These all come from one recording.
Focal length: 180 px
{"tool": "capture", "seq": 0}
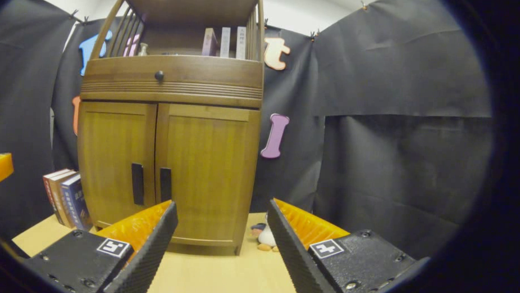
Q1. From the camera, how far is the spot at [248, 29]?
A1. Close to 0.644 meters.

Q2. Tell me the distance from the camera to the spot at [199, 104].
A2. 0.427 meters.

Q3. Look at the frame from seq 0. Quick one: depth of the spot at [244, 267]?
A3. About 0.488 meters.

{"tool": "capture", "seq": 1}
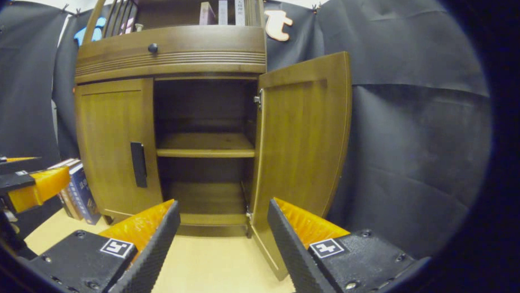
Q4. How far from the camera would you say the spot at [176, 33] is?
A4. Looks like 0.322 meters.

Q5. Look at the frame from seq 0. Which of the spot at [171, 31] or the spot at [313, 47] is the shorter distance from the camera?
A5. The spot at [171, 31] is the nearer one.

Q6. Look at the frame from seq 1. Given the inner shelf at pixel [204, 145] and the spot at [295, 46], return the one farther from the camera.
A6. The spot at [295, 46] sits farther back.

